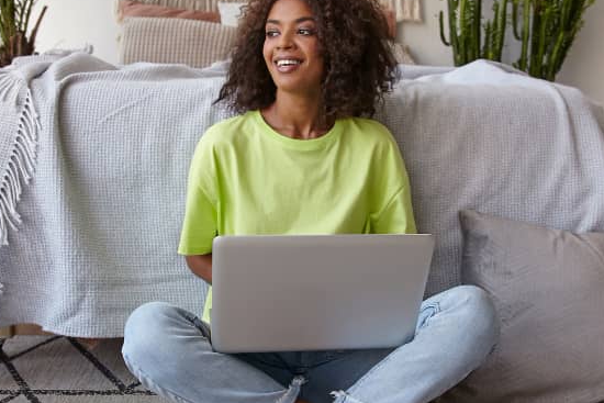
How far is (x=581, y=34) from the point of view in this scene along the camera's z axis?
3.73 m

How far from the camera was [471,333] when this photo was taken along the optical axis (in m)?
1.20

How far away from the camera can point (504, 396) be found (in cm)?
147

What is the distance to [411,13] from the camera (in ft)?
12.0

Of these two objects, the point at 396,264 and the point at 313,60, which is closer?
the point at 396,264

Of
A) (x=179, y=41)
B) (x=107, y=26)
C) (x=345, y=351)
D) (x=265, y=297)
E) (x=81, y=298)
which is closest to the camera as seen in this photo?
(x=265, y=297)

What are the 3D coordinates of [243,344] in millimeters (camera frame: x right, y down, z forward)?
(-89, 217, 1160)

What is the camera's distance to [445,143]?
159cm

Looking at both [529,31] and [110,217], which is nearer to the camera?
[110,217]

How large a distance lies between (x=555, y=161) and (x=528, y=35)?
2013 mm

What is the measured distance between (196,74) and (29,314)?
0.72 m

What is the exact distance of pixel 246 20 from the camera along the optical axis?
1457mm

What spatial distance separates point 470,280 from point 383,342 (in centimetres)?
41

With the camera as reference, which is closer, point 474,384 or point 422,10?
point 474,384

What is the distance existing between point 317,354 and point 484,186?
535mm

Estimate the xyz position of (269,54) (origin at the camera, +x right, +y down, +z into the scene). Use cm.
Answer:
(-6, -26, 137)

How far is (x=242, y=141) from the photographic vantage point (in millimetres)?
1364

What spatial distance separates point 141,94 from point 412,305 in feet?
2.45

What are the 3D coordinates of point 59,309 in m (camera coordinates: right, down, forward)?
(-0.49, 0.22, 1.56)

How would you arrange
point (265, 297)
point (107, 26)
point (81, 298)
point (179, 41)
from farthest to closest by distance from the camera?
point (107, 26) → point (179, 41) → point (81, 298) → point (265, 297)

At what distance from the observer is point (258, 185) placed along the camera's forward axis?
134 cm

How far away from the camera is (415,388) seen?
45.5 inches

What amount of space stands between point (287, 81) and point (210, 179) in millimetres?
214
